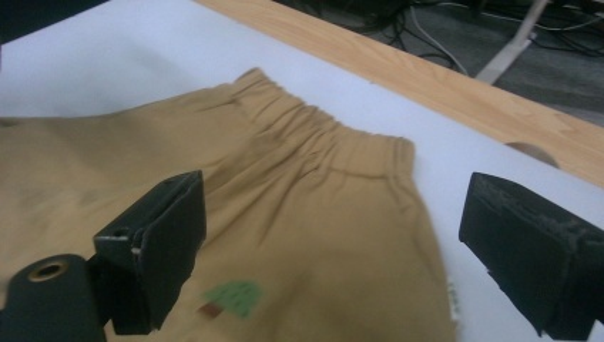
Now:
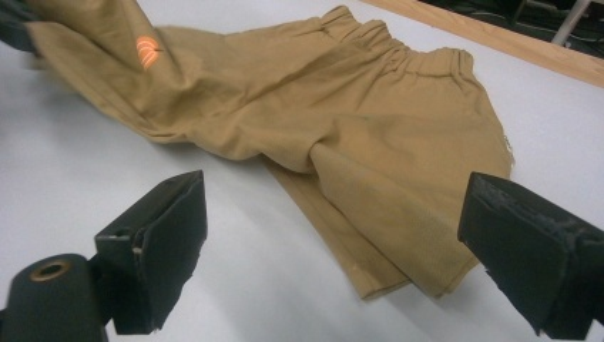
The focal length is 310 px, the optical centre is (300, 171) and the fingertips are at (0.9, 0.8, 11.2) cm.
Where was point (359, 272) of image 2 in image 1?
out of view
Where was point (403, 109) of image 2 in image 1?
[325, 231]
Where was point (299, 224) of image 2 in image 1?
out of view
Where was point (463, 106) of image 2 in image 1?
[400, 229]
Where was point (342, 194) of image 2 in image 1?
out of view
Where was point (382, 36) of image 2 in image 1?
[300, 119]
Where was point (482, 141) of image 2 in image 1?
[422, 294]
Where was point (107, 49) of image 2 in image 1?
out of view
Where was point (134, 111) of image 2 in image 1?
out of view
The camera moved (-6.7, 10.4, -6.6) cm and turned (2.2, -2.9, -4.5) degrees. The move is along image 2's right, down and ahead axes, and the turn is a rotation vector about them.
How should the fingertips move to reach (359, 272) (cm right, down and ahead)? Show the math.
In image 1: out of view, so can't triangulate
Estimated depth ≈ 18.2 cm
Right of the camera = (x - centre x) · depth / focal length = (359 - 300) · 18.2 / 310 = 3.5 cm
Down from the camera = (y - centre y) · depth / focal length = (272 - 171) · 18.2 / 310 = 5.9 cm
From the fingertips = (right, down, depth) - fingertips = (3.5, 5.9, 18.2) - (0.9, 0.8, 11.2) = (2.6, 5.1, 7.0) cm
Between the fingers? no
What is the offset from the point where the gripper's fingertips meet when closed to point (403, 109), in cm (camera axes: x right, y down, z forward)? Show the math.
In image 1: (325, 231)
Lens distortion: small
Without the rotation = (325, 231) rotated by (-2.2, 2.9, 4.5) degrees = (336, 246)
Disparity in y = 246 - 109 = 137 px
Pixels from centre = 246 - 171 = 75 px
Depth = (focal length · move down - pixels from centre · move ahead) / disparity = (310 · 10.4 - 75 · (-6.6)) / 137 = (3224 - (-495)) / 137 = 3719 / 137 = 27.1 cm
Right of the camera = (x - centre x) · depth / focal length = (403 - 300) · 27.1 / 310 = 9.0 cm
Down from the camera = (y - centre y) · depth / focal length = (109 - 171) · 27.1 / 310 = -5.4 cm
From the fingertips = (right, down, depth) - fingertips = (9.0, -5.4, 27.1) - (0.9, 0.8, 11.2) = (8.1, -6.2, 15.9) cm
Between the fingers? no
